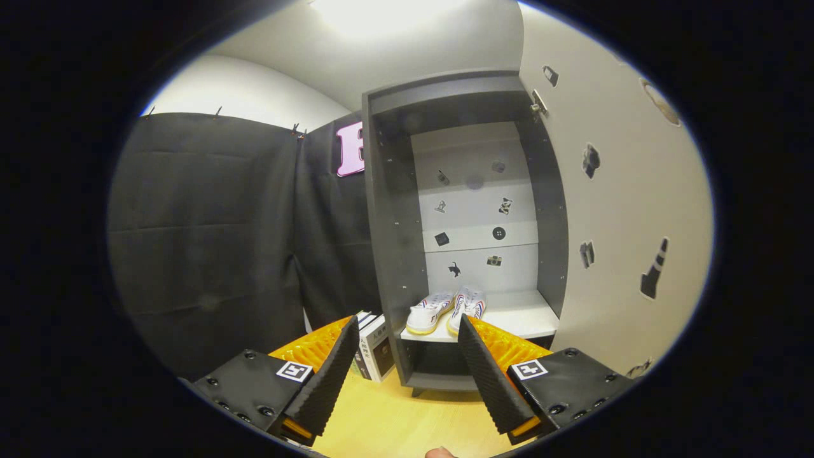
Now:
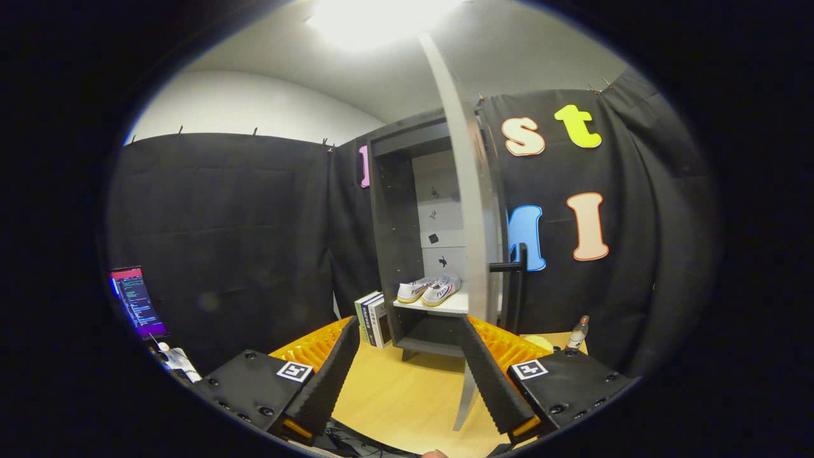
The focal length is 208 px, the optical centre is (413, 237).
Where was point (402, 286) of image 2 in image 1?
[414, 311]
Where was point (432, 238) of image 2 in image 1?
[440, 238]
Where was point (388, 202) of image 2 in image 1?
[389, 185]
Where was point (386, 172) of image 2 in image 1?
[386, 139]
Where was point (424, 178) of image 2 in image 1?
[427, 160]
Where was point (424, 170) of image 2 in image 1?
[427, 150]
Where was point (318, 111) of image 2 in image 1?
[293, 99]
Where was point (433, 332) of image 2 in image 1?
[452, 364]
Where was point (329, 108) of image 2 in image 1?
[304, 96]
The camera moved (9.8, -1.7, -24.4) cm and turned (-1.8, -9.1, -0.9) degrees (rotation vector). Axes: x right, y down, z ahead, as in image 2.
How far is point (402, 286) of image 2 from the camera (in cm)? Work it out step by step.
In image 1: (414, 311)
Lens distortion: too large to triangulate
Depth ≈ 62.0 cm
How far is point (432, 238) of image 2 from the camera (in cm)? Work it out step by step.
In image 1: (440, 238)
Lens distortion: small
Without the rotation = (440, 238) rotated by (1.8, 9.1, 0.9) degrees = (475, 232)
Parallax in x = 475 - 432 = 43 px
Pixels from centre = 475 - 413 = 62 px
Depth = (focal length × move right - pixels from centre × move ahead) / parallax = (208 × 9.8 - 62 × (-24.4)) / 43 = (2038.4 - (-1512.8)) / 43 = 3551.2 / 43 = 82.6 cm
